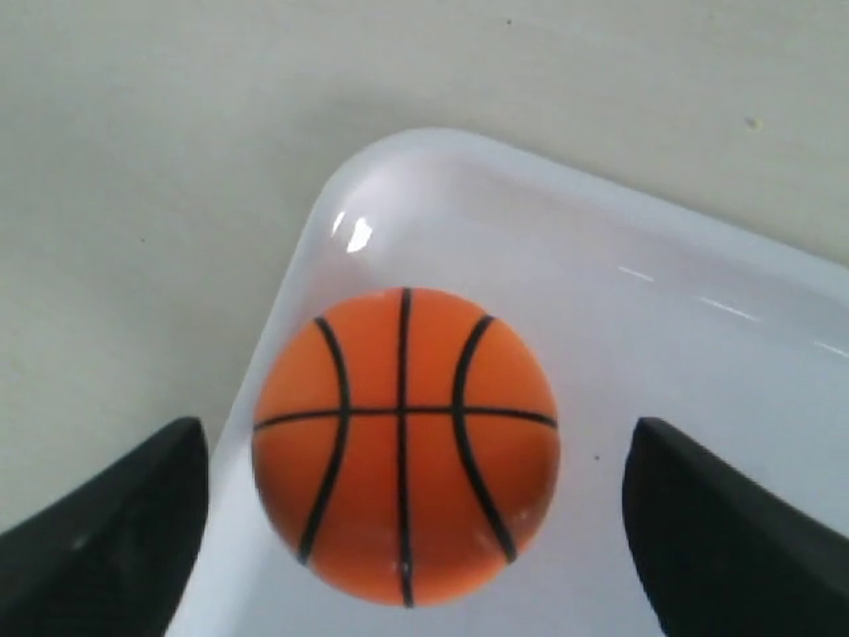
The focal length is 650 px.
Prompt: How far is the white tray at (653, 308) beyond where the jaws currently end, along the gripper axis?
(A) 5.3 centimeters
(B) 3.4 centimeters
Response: B

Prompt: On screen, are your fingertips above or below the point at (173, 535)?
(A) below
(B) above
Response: B

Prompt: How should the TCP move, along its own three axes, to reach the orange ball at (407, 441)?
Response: Left by 0.2 centimeters; up by 1.4 centimeters; back by 1.4 centimeters.

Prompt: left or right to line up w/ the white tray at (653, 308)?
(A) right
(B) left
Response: A

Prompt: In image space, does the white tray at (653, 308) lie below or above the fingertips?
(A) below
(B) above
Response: B

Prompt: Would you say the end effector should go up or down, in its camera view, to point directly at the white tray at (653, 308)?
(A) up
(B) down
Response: A

